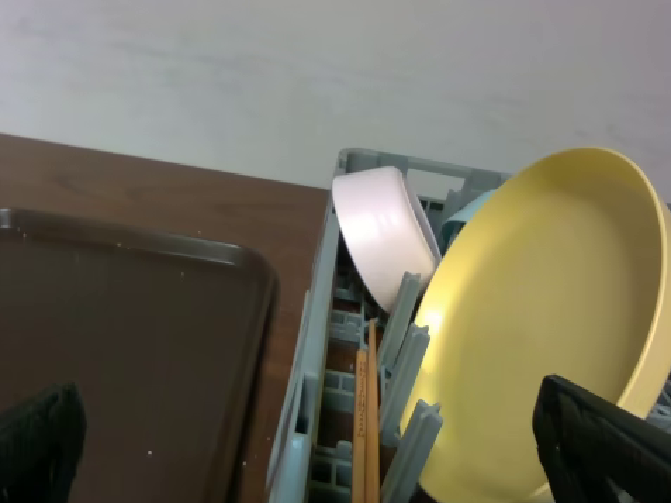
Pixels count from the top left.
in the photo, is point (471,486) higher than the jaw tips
no
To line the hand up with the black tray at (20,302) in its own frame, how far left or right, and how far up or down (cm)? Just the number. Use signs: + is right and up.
-21.5, -10.8
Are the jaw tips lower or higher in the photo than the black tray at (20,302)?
lower
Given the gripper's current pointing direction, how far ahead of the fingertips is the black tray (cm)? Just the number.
22.6
